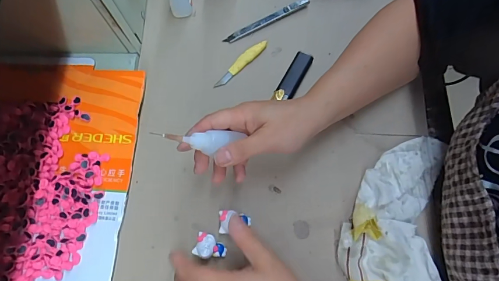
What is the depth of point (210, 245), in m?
0.36
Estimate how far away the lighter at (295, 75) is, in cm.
43.0
